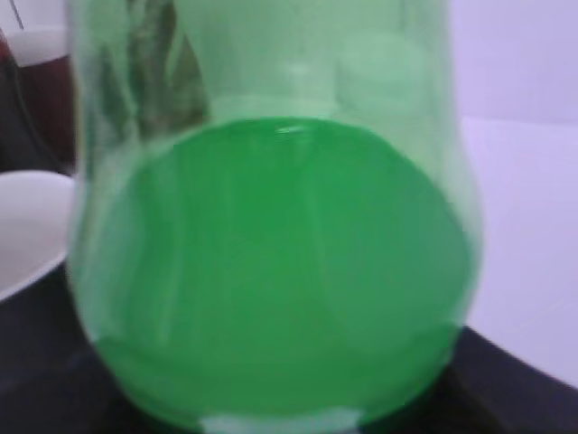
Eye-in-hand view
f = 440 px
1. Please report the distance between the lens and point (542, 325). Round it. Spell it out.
twenty-one centimetres
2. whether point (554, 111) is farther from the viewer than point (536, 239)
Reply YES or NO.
YES
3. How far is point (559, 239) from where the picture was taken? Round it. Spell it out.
twenty-five centimetres
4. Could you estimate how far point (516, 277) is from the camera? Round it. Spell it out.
twenty-three centimetres
